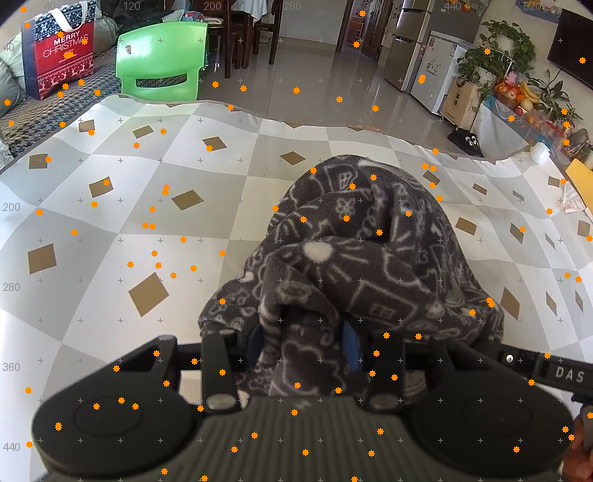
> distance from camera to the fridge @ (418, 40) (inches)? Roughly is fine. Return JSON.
{"result_in": 70}
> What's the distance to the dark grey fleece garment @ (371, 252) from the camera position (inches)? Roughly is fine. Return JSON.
{"result_in": 6}
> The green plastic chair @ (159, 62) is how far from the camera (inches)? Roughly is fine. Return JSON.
{"result_in": 22}
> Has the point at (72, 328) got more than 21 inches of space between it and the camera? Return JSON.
{"result": false}
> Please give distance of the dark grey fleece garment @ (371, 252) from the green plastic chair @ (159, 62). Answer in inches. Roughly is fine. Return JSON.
{"result_in": 32}
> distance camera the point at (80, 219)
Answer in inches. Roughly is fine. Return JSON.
{"result_in": 12}
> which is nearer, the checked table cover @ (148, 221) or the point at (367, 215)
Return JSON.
{"result": "point at (367, 215)"}
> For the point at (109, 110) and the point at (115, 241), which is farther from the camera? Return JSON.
{"result": "point at (109, 110)"}
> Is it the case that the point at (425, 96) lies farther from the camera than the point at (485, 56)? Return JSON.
{"result": true}
